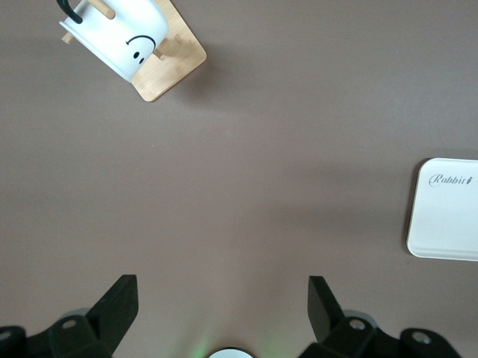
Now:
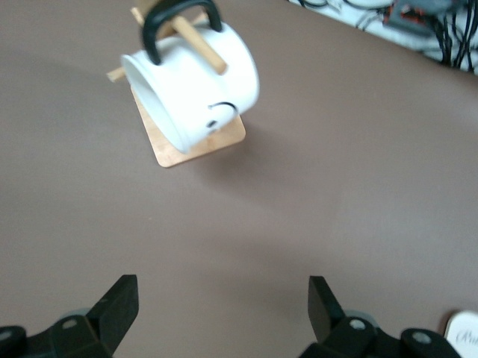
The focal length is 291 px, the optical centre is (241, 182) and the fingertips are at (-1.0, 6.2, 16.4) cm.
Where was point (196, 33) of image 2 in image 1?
out of view
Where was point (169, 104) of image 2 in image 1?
[103, 49]
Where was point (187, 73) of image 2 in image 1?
[99, 23]
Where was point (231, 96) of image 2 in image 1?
[140, 29]
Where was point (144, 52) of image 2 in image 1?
[69, 16]
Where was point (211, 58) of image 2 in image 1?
[101, 9]
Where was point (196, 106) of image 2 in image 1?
[118, 45]
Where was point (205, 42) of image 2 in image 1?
out of view
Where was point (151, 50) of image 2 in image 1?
[70, 14]
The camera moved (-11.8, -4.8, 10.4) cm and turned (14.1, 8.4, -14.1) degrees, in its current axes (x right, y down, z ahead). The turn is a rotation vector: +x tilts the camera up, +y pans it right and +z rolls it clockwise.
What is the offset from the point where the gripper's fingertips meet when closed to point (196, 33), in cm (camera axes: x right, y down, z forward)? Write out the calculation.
Match in image 1: out of view, so can't triangulate
Estimated depth ≈ 19.4 cm
Right of the camera = (x - centre x) · depth / focal length = (196 - 241) · 19.4 / 291 = -3.0 cm
Down from the camera = (y - centre y) · depth / focal length = (33 - 182) · 19.4 / 291 = -9.9 cm
Offset = (right, down, depth) - fingertips = (-3.0, -9.9, 19.4) - (-1.0, 6.2, 16.4) = (-2.0, -16.1, 3.0) cm
If I closed now, would that point be between the fingertips? no
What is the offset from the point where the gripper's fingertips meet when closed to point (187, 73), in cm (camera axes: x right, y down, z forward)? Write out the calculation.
Match in image 1: (99, 23)
Lens distortion: small
Without the rotation = (99, 23) rotated by (-14.1, -8.4, 14.1) degrees = (96, 66)
Parallax in x = 96 - 187 = -91 px
Pixels from centre = 96 - 241 = -145 px
Depth = (focal length · move right - pixels from centre · move ahead) / parallax = (291 · (-11.8) - (-145) · 10.4) / (-91) = (-3433.8 - (-1508)) / (-91) = -1925.8 / (-91) = 21.2 cm
Right of the camera = (x - centre x) · depth / focal length = (187 - 241) · 21.2 / 291 = -3.9 cm
Down from the camera = (y - centre y) · depth / focal length = (73 - 182) · 21.2 / 291 = -7.9 cm
Offset = (right, down, depth) - fingertips = (-3.9, -7.9, 21.2) - (-1.0, 6.2, 16.4) = (-2.9, -14.1, 4.8) cm
If I closed now, would that point be between the fingertips? no
